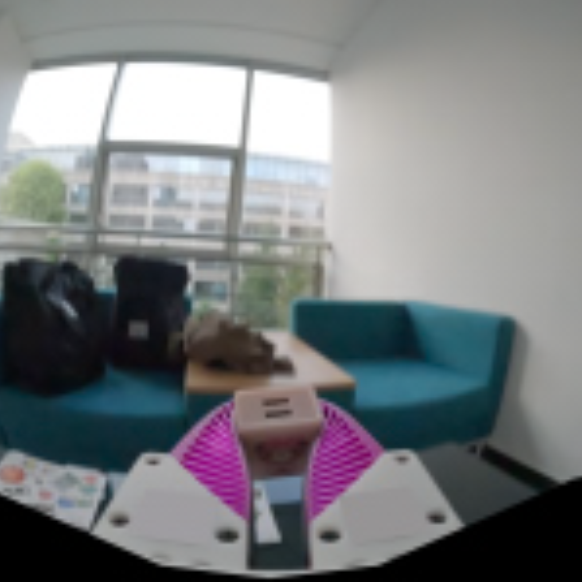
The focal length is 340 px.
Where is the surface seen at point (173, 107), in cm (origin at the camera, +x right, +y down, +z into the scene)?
(-110.8, -175.1, 279.7)

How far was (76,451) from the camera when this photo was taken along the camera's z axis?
0.764 meters

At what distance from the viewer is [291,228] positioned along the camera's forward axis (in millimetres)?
3180

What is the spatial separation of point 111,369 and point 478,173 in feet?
5.749

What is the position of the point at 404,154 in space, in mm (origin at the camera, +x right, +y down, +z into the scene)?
(707, -825, 1901)

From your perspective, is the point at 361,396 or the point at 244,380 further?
the point at 361,396

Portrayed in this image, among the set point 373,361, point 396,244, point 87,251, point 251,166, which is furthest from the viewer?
point 251,166

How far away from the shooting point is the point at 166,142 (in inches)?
110.68

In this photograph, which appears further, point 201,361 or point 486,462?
point 201,361

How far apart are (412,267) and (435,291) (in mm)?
247

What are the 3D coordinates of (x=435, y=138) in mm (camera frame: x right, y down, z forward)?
(797, -807, 1602)

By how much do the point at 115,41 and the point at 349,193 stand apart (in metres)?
2.774

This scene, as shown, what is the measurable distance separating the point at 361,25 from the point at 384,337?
8.594 ft

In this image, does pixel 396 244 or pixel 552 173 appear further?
pixel 396 244

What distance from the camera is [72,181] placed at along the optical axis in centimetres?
261.0

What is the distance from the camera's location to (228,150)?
297.0 cm

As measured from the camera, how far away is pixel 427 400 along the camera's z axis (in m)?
1.083

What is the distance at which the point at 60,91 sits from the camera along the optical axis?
8.000 feet

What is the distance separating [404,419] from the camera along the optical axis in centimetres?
106.0

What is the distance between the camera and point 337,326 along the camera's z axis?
167.5 centimetres

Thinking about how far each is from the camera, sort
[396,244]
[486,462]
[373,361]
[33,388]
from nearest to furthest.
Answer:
[486,462]
[33,388]
[373,361]
[396,244]

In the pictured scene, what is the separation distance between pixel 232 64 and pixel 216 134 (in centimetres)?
83.1

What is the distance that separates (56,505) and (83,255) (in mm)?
2829
